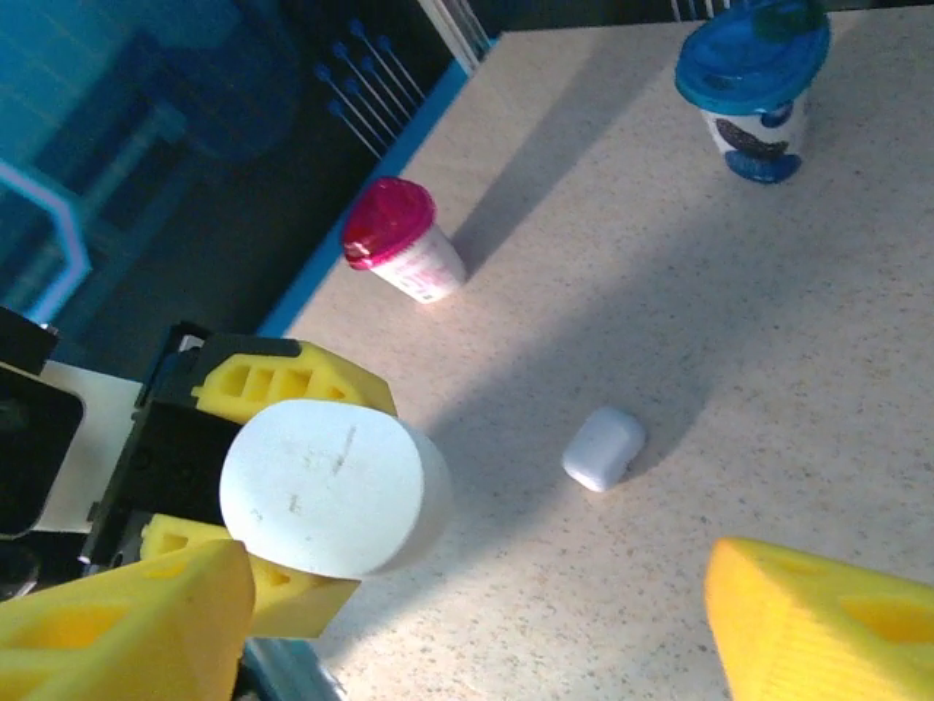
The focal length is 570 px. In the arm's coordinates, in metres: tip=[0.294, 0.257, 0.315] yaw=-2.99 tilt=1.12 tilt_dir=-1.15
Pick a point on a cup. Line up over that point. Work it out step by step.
Cup: pixel (394, 240)
Going straight down, the gripper lands at: (743, 683)
Gap right in the image: about -0.190 m
Gap up in the image: about 0.344 m
Image right, in the arm's axes = (cos(yaw), sin(yaw)) = (cos(-2.99), sin(-2.99)) = (-0.989, -0.151)
Image up, in the arm's axes = (-sin(yaw), cos(yaw)) = (0.151, -0.989)
Move = gap right * image right + gap up * image up = -0.190 * (-0.989, -0.151) + 0.344 * (0.151, -0.989) = (0.240, -0.312) m
Goal = tip + move = (0.294, 0.257) + (0.240, -0.312) = (0.534, -0.055) m
Distance to move = sqrt(0.240^2 + (-0.312)^2) = 0.394 m
Lined up before the move (within 0.02 m)? 0.394 >= 0.02, so no
